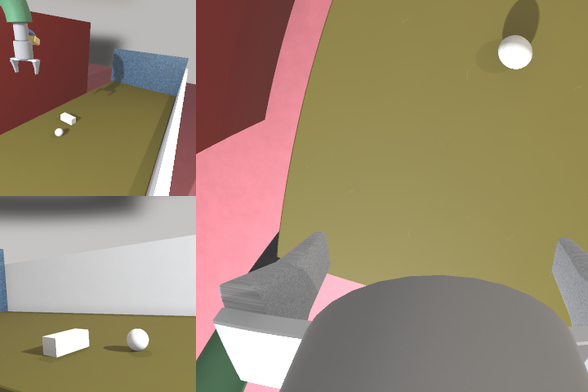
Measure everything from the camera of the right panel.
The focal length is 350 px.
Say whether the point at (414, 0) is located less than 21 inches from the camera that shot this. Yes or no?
Yes
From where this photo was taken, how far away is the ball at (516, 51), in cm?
33.8 centimeters
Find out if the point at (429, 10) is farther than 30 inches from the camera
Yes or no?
No
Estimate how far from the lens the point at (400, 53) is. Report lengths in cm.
39.1 centimeters
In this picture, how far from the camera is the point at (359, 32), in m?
0.386 meters
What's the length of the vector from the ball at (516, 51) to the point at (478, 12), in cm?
7.1 centimeters
